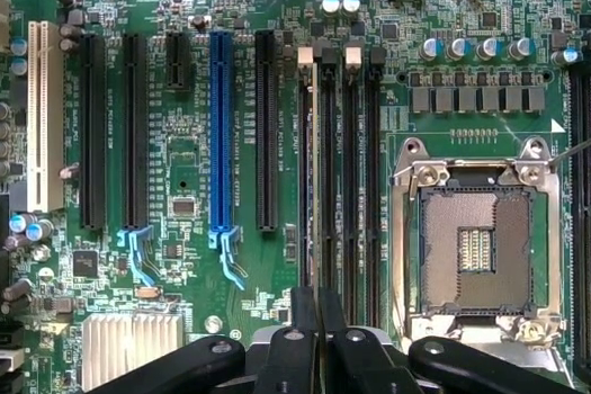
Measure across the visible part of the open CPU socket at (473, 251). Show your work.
Actual span ≈ 7.6 cm
Edge pixels: (393, 251), (560, 251)
Apparent span = 560 − 393 = 167 px
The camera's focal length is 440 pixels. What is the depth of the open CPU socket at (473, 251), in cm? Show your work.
Distance from the camera = focal length × actual span / apparent span = 440 × 7.6 / 167 = 20.0 cm
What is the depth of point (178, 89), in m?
0.207
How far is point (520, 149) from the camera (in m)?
0.203
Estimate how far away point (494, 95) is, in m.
0.198
